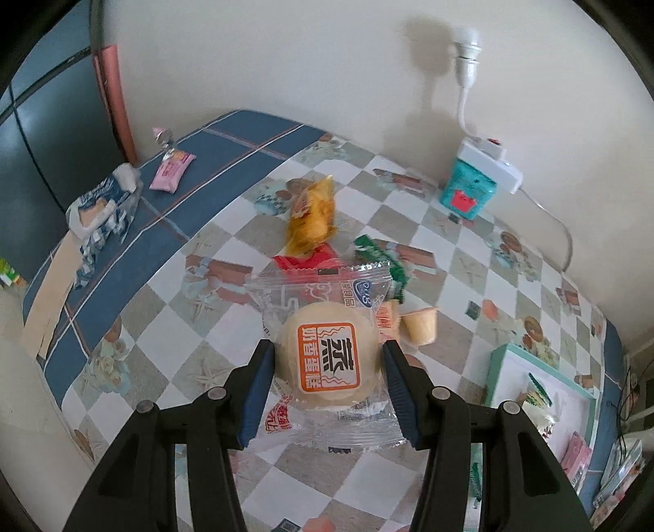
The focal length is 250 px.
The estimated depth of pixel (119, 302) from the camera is 9.5 inches.
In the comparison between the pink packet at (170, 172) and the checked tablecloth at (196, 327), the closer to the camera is the checked tablecloth.
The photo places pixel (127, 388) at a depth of 7.7 inches.
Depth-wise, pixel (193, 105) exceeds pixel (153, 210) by 10.4 inches.
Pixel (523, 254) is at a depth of 14.5 inches.
